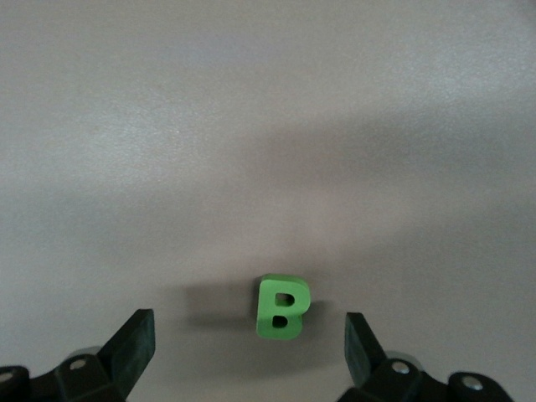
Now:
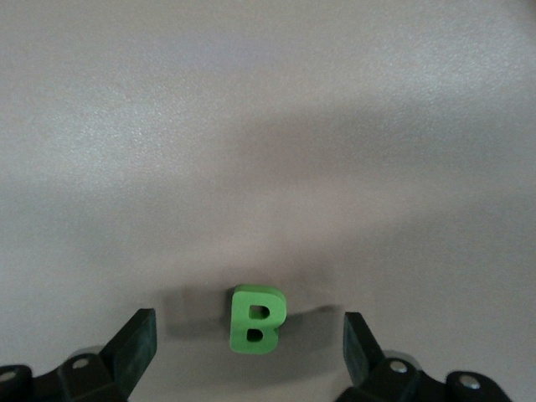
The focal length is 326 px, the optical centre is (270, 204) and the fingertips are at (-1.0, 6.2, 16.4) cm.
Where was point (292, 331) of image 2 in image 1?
[314, 320]
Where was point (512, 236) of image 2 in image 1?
[522, 238]
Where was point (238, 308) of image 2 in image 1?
[264, 296]
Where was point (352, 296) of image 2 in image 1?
[367, 292]
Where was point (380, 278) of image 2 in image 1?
[394, 276]
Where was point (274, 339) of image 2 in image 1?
[298, 326]
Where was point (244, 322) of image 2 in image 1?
[270, 308]
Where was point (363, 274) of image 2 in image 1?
[379, 271]
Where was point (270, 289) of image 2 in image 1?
[295, 278]
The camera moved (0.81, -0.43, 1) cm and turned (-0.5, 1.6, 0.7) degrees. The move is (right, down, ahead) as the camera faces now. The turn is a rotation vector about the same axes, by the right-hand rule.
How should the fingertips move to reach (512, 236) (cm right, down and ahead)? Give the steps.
In image 1: (522, 238)
Lens distortion: too large to triangulate
Depth ≈ 14.7 cm
Right of the camera ≈ 11.1 cm
Down from the camera ≈ 1.5 cm
Offset = (right, down, depth) - fingertips = (11.1, 1.5, 14.7) - (-1.0, 6.2, 16.4) = (12.1, -4.7, -1.7) cm
Is that point where the fingertips would close? no
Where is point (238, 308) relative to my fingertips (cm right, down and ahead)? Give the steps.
In image 1: (264, 296)
Lens distortion: small
Without the rotation = (264, 296) rotated by (0.5, -1.6, -0.7) degrees = (256, 293)
Shift in x = 256 - 238 = 18 px
Pixels from centre = 256 - 270 = -14 px
Depth = (focal length * move right - pixels from centre * move ahead) / shift = (326 * 0.81 - (-14) * 1) / 18 = (264.06 - (-14)) / 18 = 278.06 / 18 = 15.4 cm
Right of the camera = (x - centre x) * depth / focal length = (238 - 270) * 15.4 / 326 = -1.5 cm
Down from the camera = (y - centre y) * depth / focal length = (308 - 204) * 15.4 / 326 = 4.9 cm
Offset = (right, down, depth) - fingertips = (-1.5, 4.9, 15.4) - (-1.0, 6.2, 16.4) = (-0.5, -1.3, -1.0) cm
Is that point where the fingertips would close? maybe
